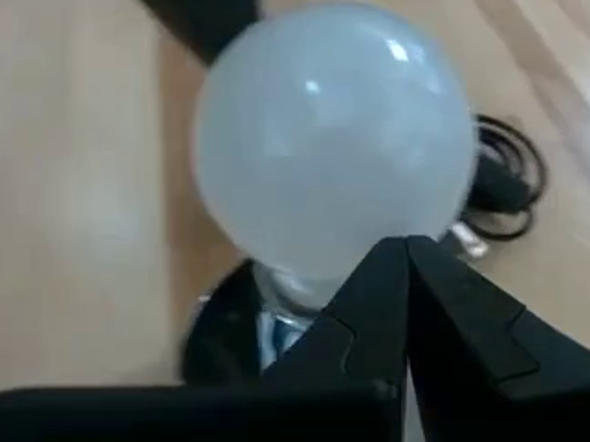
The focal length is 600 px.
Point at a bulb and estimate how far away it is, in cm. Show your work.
Position in the image: (334, 123)
Edges: (211, 212), (450, 68)
Apparent size = √((450 − 211)² + (212 − 68)²) = 279 px
Real size ≈ 5.9 cm
Depth = focal length × real size ÷ apparent size = 600 × 5.9 ÷ 279 = 12.7 cm
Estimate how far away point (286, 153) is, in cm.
11.7
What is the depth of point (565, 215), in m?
0.281
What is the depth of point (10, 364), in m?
0.213
